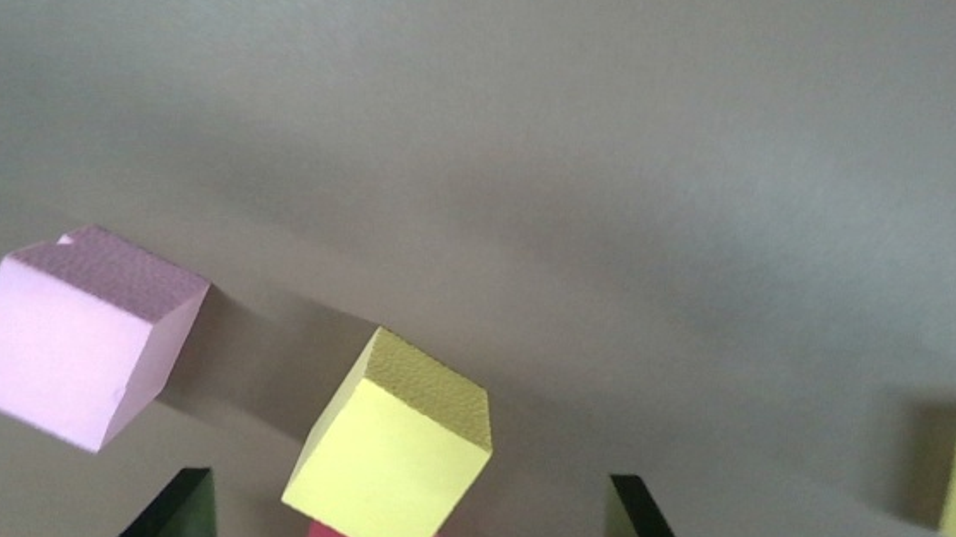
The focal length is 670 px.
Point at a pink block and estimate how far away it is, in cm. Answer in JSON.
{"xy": [88, 314], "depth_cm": 24.9}
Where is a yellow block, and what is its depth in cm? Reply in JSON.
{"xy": [397, 448], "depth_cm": 25.8}
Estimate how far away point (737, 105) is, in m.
0.28
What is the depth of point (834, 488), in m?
0.32
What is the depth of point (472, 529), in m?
0.34
